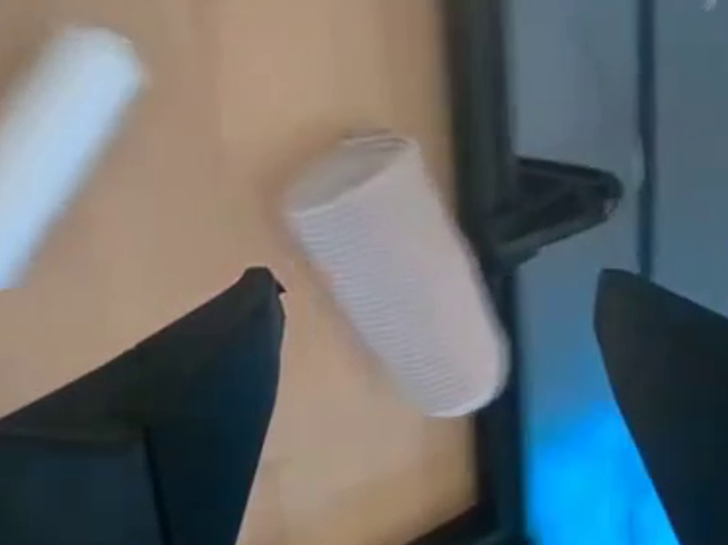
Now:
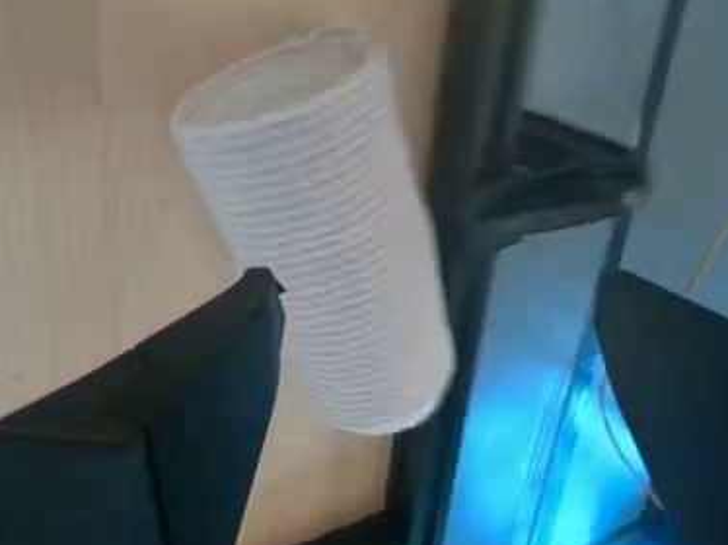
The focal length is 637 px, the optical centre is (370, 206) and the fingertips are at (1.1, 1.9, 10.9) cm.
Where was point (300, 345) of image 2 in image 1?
[390, 359]
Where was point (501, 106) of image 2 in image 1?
[499, 159]
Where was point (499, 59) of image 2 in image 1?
[490, 127]
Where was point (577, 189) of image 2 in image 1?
[570, 209]
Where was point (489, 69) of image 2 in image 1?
[485, 135]
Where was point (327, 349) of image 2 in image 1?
[412, 357]
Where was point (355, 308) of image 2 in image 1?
[426, 322]
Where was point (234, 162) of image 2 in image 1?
[326, 231]
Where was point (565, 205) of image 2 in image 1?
[562, 221]
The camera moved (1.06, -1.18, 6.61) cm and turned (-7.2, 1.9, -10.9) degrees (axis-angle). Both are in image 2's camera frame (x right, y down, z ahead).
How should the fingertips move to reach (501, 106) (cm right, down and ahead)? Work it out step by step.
Match in image 1: (499, 159)
Lens distortion: small
With the camera's turn undone = (499, 159) rotated by (7.2, -1.9, 10.9) degrees = (493, 102)
Parallax in x = 493 − 501 = -8 px, too small to triangulate
Estimated depth ≈ 18.6 cm
Right of the camera = (x − centre x) × depth / focal length = (501 − 370) × 18.6 / 637 = 3.8 cm
Down from the camera = (y − centre y) × depth / focal length = (106 − 206) × 18.6 / 637 = -2.9 cm
Offset = (right, down, depth) − fingertips = (3.8, -2.9, 18.6) − (1.1, 1.9, 10.9) = (2.7, -4.8, 7.7) cm
Between the fingers? no
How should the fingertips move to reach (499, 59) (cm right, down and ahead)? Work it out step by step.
Match in image 1: (490, 127)
Lens distortion: small
With the camera's turn undone = (490, 127) rotated by (7.2, -1.9, 10.9) degrees = (491, 68)
Parallax in y = 68 − 59 = 9 px, too small to triangulate
Estimated depth ≈ 18.0 cm
Right of the camera = (x − centre x) × depth / focal length = (499 − 370) × 18.0 / 637 = 3.6 cm
Down from the camera = (y − centre y) × depth / focal length = (59 − 206) × 18.0 / 637 = -4.2 cm
Offset = (right, down, depth) − fingertips = (3.6, -4.2, 18.0) − (1.1, 1.9, 10.9) = (2.5, -6.1, 7.1) cm
Between the fingers? no
